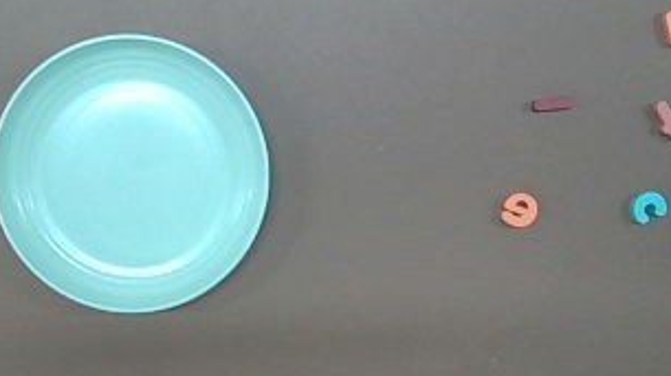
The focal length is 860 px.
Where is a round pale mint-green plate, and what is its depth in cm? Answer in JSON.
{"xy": [126, 168], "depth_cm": 62.1}
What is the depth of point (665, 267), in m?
0.644
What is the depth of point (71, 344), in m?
0.645
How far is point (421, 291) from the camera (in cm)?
64.4
